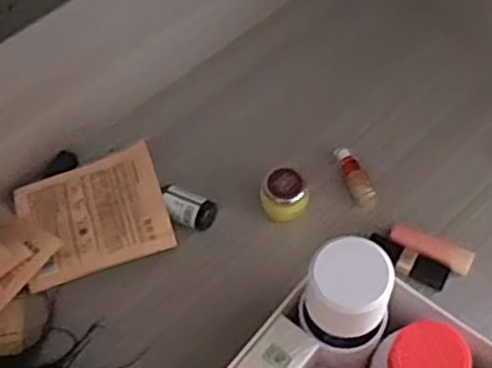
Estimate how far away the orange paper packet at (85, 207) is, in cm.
59.0
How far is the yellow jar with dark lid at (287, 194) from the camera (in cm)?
59.6
